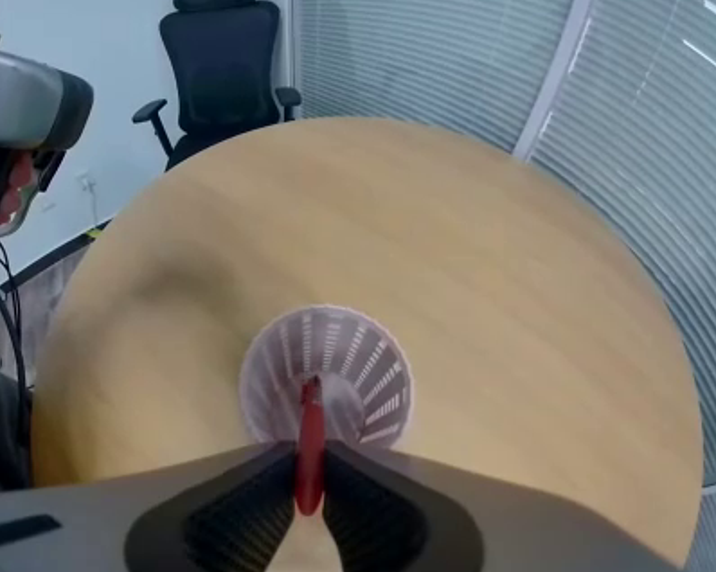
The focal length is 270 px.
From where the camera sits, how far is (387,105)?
864 millimetres

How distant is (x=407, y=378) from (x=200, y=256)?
0.26m

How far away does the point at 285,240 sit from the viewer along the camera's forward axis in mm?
304

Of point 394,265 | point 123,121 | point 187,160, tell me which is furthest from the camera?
point 123,121

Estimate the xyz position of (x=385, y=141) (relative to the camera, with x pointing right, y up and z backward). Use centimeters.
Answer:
(6.1, 28.3, -51.2)

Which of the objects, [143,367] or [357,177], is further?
[357,177]

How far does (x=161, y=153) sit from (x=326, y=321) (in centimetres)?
156.8

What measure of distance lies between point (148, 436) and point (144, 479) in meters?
0.16

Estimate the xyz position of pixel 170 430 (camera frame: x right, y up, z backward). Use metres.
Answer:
(-0.142, -0.113, -0.162)

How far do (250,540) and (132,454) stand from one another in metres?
0.17

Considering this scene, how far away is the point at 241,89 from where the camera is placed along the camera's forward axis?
3.325 ft

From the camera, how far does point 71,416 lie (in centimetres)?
14.0

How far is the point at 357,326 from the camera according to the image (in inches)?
6.03

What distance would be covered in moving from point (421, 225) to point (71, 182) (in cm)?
161.2

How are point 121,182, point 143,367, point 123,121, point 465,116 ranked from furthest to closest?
point 121,182
point 123,121
point 465,116
point 143,367

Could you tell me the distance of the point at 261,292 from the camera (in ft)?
0.84

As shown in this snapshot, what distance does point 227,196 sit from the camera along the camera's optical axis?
33.9 cm

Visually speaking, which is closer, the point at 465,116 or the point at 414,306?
the point at 414,306

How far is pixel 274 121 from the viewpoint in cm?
117.4

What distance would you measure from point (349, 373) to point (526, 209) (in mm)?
440

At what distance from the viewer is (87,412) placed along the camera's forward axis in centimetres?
14.7

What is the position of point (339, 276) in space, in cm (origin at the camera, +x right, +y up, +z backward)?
(-1.9, 1.0, -28.4)

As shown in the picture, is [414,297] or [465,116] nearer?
[414,297]
